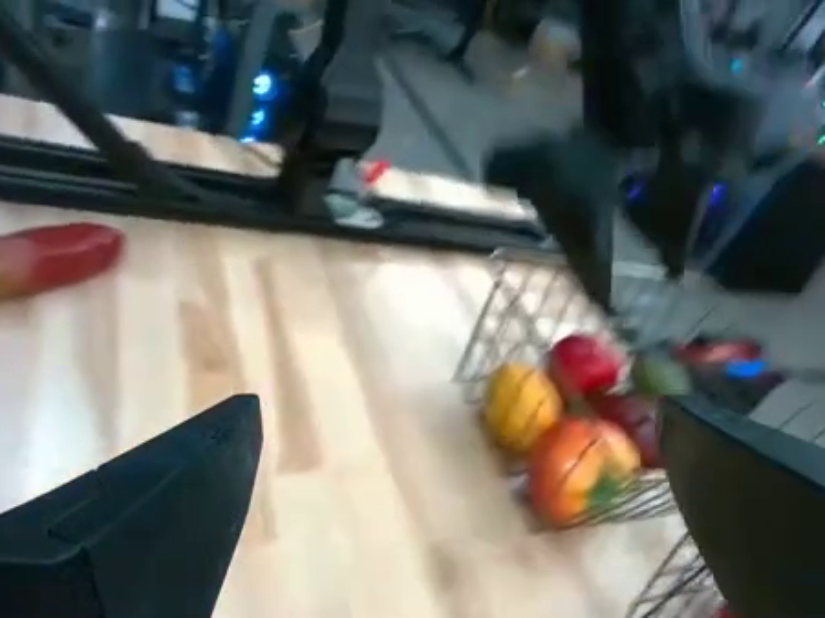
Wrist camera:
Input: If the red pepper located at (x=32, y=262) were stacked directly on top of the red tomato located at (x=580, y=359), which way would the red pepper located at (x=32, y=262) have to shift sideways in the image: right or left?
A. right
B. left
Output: A.
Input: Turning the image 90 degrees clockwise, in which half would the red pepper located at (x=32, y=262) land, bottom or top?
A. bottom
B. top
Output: B.
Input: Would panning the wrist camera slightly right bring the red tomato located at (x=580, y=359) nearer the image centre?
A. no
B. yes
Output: B.
